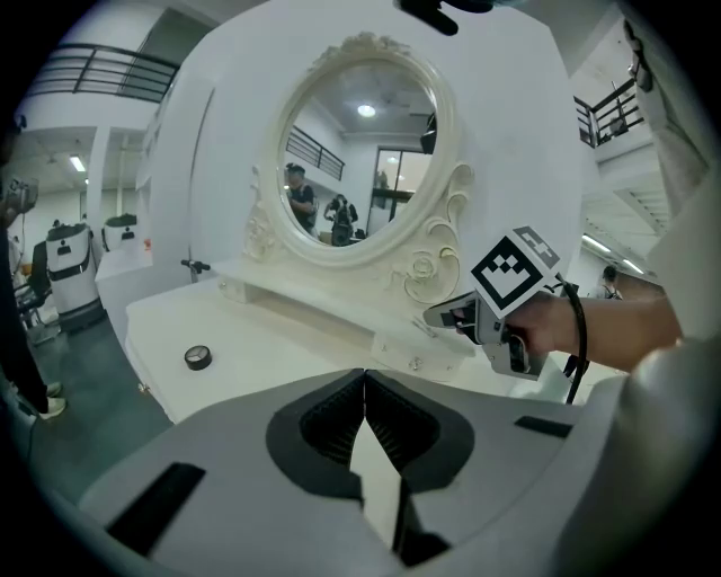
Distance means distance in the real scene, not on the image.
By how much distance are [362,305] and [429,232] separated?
20.9 cm

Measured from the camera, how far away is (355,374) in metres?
0.10

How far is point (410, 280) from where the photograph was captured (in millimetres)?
369

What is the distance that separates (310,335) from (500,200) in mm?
537

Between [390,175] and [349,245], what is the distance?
0.20 metres

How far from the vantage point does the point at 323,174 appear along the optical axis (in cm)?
43.4

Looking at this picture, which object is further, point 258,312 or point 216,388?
point 258,312

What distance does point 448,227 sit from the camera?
31.2cm

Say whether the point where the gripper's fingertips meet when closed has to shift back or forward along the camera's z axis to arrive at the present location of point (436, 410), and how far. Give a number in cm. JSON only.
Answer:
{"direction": "back", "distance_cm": 5.5}

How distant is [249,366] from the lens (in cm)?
25.2

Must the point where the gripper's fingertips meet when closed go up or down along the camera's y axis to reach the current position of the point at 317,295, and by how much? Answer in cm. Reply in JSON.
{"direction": "up", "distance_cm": 3.0}

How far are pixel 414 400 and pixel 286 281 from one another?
424 mm

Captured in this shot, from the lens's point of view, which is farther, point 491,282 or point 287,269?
point 287,269

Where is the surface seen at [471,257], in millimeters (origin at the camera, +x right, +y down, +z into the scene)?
(248, -63, 346)

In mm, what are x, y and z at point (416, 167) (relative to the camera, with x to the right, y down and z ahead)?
(123, -272, 336)

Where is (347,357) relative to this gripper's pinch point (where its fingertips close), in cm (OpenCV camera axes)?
(-3.9, 9.4, 21.7)

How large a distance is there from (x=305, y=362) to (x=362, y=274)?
23.3 centimetres

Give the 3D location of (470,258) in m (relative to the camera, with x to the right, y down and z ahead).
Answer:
(0.245, -0.061, 0.348)

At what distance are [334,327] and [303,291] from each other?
12.1 centimetres

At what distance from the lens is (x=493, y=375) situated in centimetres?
30.4

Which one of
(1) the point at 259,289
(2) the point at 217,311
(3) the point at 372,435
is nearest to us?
(3) the point at 372,435

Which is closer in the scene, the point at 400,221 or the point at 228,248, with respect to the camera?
the point at 400,221

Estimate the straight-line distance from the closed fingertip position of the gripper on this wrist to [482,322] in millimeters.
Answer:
130

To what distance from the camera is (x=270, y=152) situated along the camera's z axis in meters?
0.42

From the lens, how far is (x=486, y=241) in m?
0.33

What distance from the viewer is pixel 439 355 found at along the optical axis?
0.867 feet

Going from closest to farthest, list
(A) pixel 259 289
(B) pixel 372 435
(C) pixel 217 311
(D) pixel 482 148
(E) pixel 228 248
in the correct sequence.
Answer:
(B) pixel 372 435
(D) pixel 482 148
(C) pixel 217 311
(A) pixel 259 289
(E) pixel 228 248
